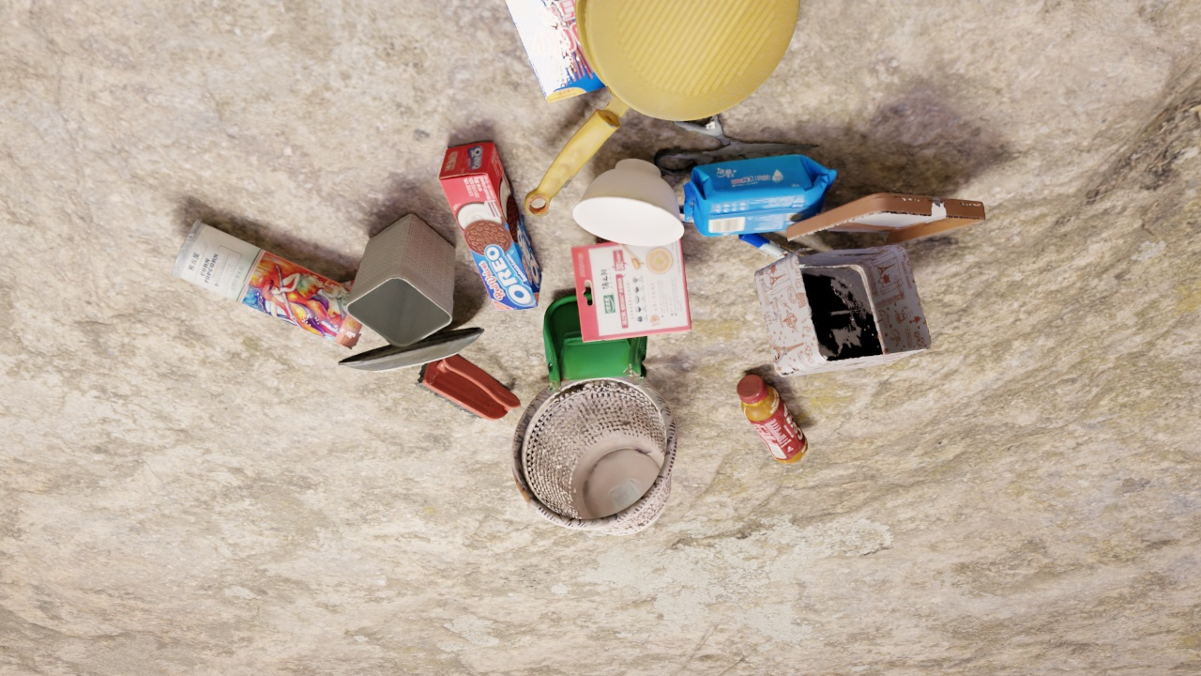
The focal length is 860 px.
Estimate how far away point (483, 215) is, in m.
0.94
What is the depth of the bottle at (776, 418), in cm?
123.5
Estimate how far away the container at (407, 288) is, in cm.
97.7
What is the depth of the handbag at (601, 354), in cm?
106.2
